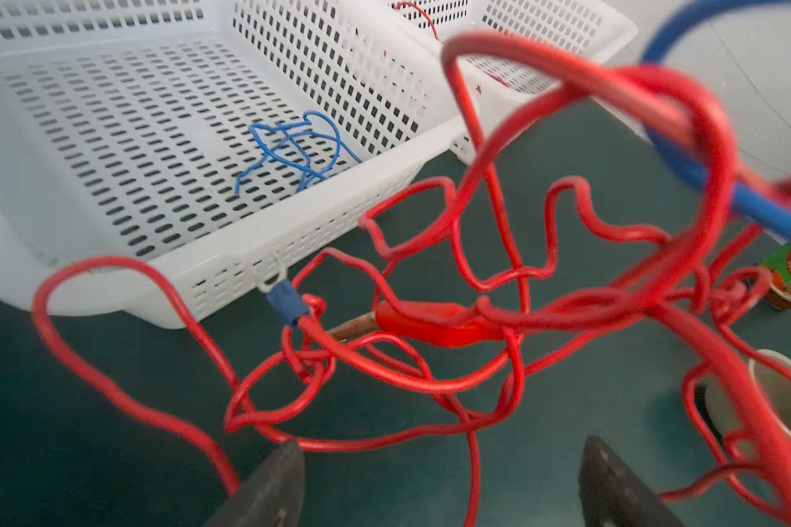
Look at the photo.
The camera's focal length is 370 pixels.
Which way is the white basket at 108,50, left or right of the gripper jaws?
left
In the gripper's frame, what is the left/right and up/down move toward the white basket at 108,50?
28.8 cm left, then 8.8 cm up
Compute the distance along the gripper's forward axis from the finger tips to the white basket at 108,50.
around 30.9 cm
